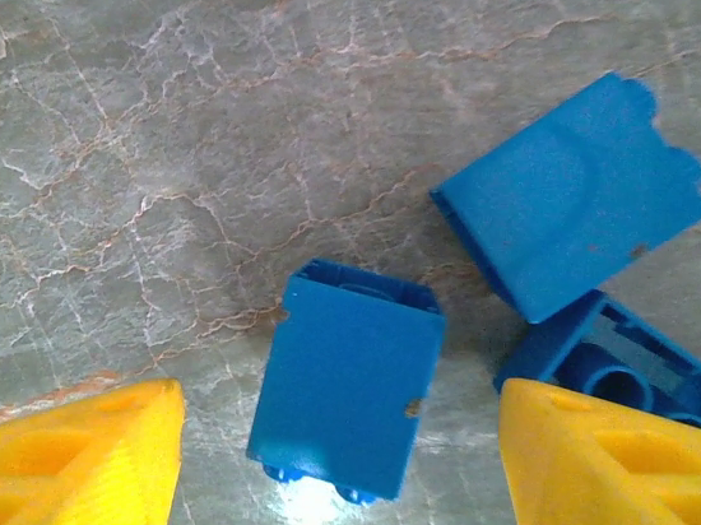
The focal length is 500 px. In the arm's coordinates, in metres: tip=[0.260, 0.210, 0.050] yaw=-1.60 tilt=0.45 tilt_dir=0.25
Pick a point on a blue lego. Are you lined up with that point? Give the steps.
Blue lego: pixel (346, 380)
Where the gripper would land: (344, 397)
Gap right in the picture: about 0.001 m
Gap up in the picture: about 0.003 m
Picture right, in the arm's axes = (cos(yaw), sin(yaw)) = (cos(-1.60), sin(-1.60)) = (-0.029, -1.000)
Picture up, in the arm's axes = (-sin(yaw), cos(yaw)) = (1.000, -0.029)
Move = gap right * picture right + gap up * picture up = 0.001 * (-0.029, -1.000) + 0.003 * (1.000, -0.029) = (0.003, -0.001) m
New position = tip + move = (0.260, 0.210) + (0.003, -0.001) = (0.263, 0.209) m
Distance to move = sqrt(0.003^2 + (-0.001)^2) = 0.003 m
Lined up (within 0.02 m)? 0.003 < 0.02, so yes
